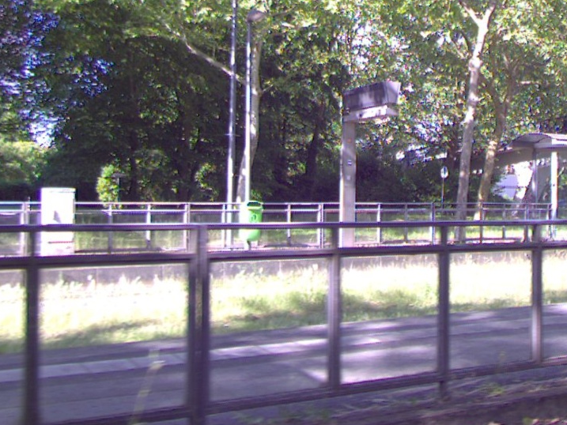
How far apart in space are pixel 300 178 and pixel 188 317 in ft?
112

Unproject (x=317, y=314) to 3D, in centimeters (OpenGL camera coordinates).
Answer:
(39, -108, -865)

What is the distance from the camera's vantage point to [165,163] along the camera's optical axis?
40.8m

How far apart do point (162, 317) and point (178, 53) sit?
26.2m

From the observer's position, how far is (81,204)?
561 inches

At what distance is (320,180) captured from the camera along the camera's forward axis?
50819 millimetres

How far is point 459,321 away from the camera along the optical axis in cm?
627

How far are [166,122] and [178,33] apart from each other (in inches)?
402

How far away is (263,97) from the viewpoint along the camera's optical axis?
41584mm

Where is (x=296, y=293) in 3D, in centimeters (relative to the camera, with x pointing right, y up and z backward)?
(19, -98, -991)

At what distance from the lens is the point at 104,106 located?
35.4m

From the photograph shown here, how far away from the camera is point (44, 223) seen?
3.37m

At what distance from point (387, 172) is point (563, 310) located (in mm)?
41219

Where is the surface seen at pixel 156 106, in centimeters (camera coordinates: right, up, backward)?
(-565, 467, -3614)

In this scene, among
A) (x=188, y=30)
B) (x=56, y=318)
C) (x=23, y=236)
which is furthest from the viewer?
(x=188, y=30)

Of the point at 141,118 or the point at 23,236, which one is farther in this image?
the point at 141,118

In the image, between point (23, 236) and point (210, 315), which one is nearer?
point (23, 236)

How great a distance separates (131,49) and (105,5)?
196cm

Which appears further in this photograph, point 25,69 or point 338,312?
point 25,69

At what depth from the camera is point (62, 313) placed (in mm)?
8569

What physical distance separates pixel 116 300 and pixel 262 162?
96.0 ft

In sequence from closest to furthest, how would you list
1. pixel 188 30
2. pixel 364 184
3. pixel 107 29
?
pixel 188 30 < pixel 107 29 < pixel 364 184

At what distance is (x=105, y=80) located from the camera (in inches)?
1489
